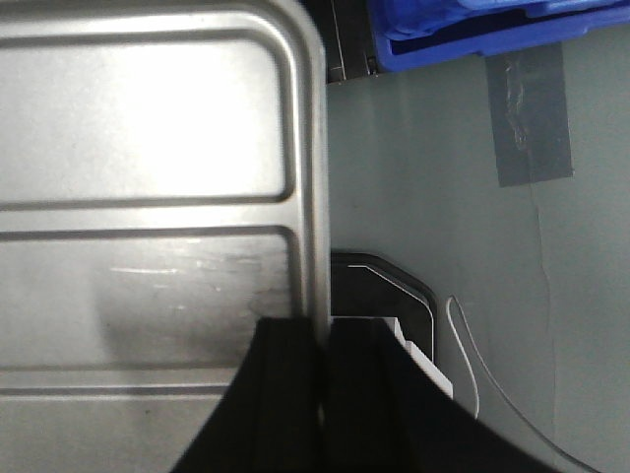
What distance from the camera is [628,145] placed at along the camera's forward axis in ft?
1.765

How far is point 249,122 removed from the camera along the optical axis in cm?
11.0

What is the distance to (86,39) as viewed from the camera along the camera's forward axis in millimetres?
108

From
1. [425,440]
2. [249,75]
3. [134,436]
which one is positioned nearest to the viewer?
[425,440]

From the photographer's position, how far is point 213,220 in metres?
0.120

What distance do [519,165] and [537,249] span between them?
171 mm

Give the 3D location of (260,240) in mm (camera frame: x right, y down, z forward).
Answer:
(-13, 5, 120)

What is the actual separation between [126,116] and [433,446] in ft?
0.295

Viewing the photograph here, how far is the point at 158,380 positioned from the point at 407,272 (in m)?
0.834

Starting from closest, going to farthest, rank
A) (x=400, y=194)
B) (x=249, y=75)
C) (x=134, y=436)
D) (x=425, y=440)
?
(x=425, y=440) → (x=249, y=75) → (x=134, y=436) → (x=400, y=194)

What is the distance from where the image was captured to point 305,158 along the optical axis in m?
0.117

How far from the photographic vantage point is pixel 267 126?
111 mm

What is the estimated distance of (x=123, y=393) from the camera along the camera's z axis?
0.138 m

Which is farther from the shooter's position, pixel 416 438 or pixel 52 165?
pixel 52 165

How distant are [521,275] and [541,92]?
1.175ft

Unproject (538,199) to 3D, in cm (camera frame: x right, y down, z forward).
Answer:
(42.1, -4.0, 91.9)

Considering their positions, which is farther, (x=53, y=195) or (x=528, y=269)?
(x=528, y=269)

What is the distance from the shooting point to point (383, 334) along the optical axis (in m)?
0.106

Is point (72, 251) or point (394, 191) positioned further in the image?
point (394, 191)

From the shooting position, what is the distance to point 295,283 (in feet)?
0.407

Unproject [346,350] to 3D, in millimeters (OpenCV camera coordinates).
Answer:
(7, 27, 101)

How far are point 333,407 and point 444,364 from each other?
1017mm

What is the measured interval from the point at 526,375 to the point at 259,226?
1094mm
